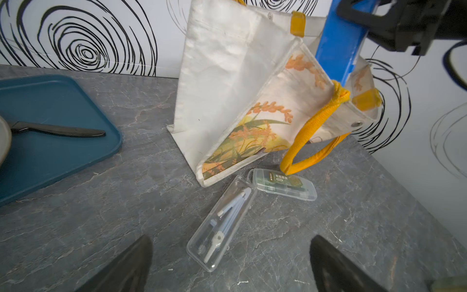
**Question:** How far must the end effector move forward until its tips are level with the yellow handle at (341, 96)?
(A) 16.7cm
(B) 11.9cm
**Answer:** (B) 11.9cm

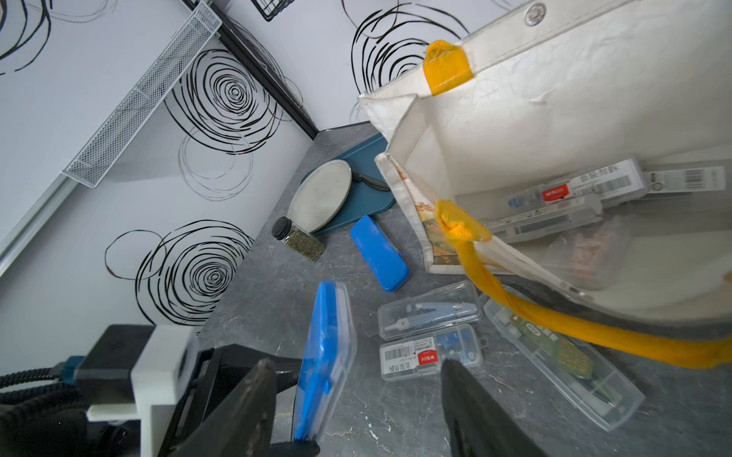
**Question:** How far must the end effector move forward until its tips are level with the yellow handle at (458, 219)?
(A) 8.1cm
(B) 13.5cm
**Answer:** (A) 8.1cm

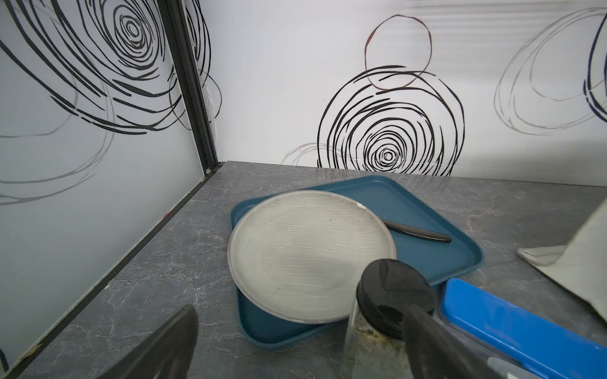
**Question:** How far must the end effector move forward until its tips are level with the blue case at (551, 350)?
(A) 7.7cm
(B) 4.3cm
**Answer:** (B) 4.3cm

